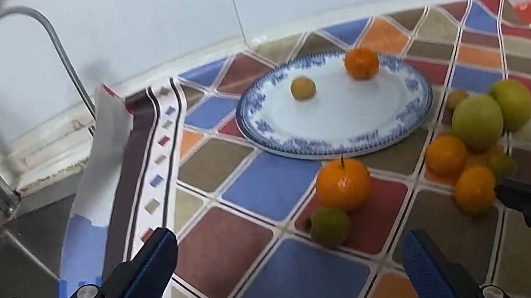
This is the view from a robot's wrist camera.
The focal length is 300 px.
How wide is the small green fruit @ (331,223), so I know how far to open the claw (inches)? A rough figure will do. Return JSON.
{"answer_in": 1}
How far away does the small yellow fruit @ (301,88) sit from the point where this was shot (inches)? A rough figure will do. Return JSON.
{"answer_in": 13}
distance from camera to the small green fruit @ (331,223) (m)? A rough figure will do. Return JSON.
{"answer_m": 0.19}
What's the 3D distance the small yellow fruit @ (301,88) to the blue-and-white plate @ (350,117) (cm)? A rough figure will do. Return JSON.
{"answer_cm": 7}
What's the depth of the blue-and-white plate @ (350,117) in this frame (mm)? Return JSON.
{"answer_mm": 306}
